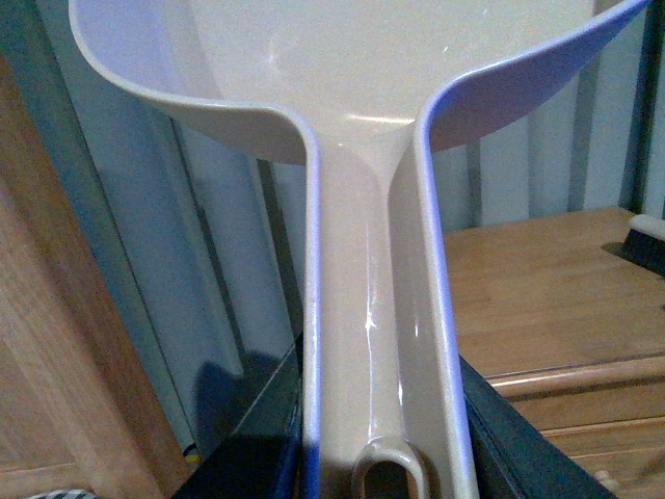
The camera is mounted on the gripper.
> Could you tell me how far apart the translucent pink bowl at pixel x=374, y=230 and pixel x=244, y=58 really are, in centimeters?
No translucent pink bowl in view, so I can't say.
> How far into the scene is the wooden panel at pixel x=52, y=343, counting from the camera, in centimeters?
Approx. 31.7 centimeters.
> Who's closer to the camera, pixel x=157, y=456 or pixel x=54, y=105?
Pixel x=157, y=456.
> Is there a beige dustpan in view? Yes or no?
Yes.
